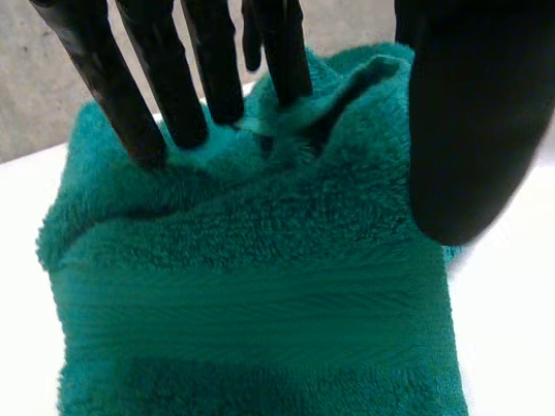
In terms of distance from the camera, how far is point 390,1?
40.83 inches

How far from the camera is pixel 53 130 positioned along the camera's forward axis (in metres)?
0.661

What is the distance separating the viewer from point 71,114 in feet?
2.201

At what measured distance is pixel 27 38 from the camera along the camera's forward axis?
610 millimetres

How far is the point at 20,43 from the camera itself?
60.6 centimetres

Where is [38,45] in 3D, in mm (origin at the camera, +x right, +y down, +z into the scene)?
(-371, -253, 621)

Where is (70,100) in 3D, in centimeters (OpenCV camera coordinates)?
(-34.3, -17.9, 66.6)

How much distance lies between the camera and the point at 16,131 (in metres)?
0.631

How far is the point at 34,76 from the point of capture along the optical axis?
628 millimetres

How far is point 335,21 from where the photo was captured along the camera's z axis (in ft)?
3.114

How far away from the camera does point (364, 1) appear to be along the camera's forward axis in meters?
0.985
